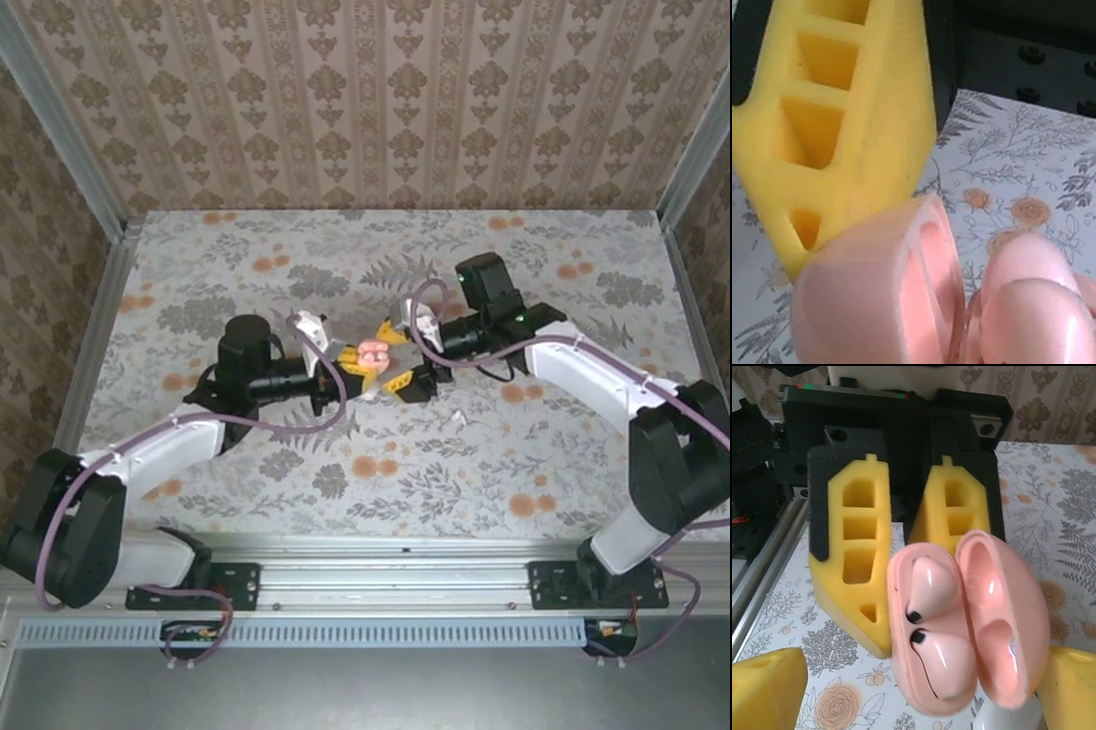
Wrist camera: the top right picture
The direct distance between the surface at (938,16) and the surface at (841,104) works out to four centimetres.
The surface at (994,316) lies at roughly seven centimetres from the camera.
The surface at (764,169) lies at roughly ten centimetres from the camera.
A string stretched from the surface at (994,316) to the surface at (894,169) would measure six centimetres.
